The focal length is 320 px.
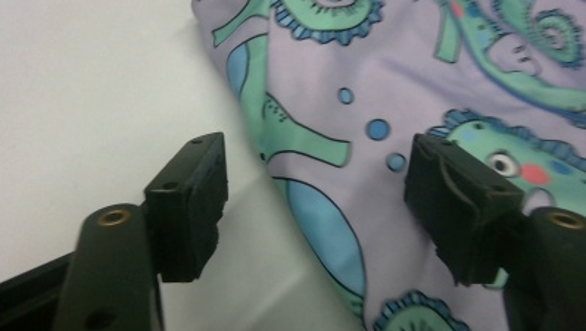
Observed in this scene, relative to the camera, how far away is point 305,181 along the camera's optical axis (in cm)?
9.2

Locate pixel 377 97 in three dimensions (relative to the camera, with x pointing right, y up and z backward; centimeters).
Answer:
(2.9, 2.3, -10.9)

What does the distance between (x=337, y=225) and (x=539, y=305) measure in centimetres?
4.6

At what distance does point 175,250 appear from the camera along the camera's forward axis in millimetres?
69

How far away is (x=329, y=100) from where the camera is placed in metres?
0.105

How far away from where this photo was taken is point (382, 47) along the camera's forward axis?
0.393ft

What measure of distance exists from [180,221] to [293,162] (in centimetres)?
3.8

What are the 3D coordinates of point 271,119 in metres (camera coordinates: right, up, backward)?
(-0.007, 0.014, -0.100)

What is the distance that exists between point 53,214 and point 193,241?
0.203ft

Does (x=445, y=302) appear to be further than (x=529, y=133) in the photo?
No

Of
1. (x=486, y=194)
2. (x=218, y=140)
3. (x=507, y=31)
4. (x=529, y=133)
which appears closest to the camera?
(x=486, y=194)

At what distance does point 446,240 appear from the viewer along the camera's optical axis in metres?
0.076

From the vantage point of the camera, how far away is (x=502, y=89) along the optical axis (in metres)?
0.125

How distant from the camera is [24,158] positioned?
0.355 feet

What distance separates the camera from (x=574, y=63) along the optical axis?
5.61 inches

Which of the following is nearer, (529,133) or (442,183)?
(442,183)

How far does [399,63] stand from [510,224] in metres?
0.073

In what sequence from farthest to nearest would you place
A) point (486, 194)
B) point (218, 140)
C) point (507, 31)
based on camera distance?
point (507, 31)
point (218, 140)
point (486, 194)

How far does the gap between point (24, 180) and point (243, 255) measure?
3.02 inches

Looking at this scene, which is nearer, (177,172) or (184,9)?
(177,172)

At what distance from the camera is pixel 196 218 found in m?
0.072

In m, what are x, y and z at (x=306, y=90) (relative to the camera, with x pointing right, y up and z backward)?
(0.005, 0.025, -0.105)

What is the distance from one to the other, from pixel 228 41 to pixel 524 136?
0.383 feet
